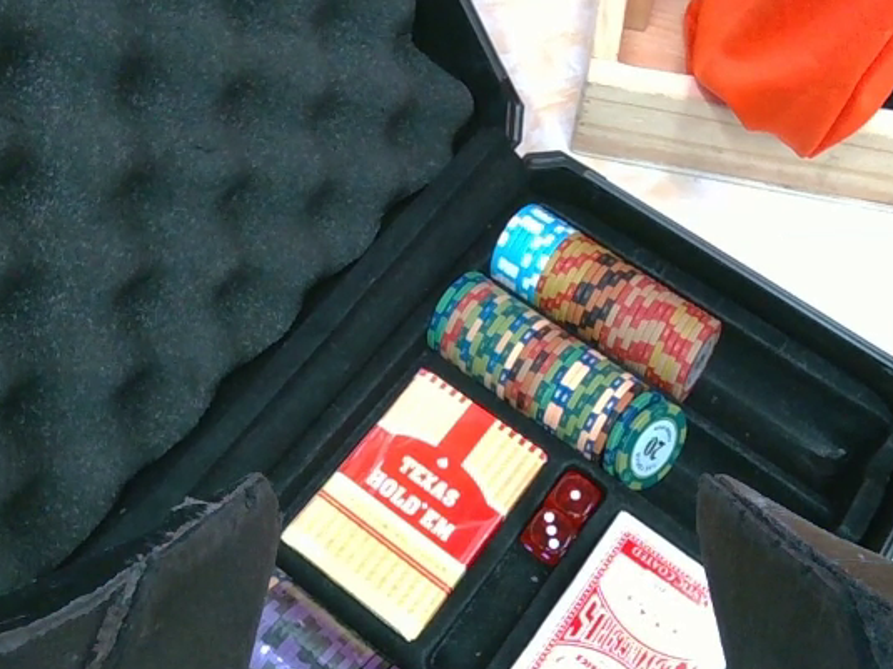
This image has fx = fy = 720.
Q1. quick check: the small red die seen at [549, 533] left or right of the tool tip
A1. right

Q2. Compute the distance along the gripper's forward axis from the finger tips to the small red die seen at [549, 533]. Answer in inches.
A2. about 2.5 in

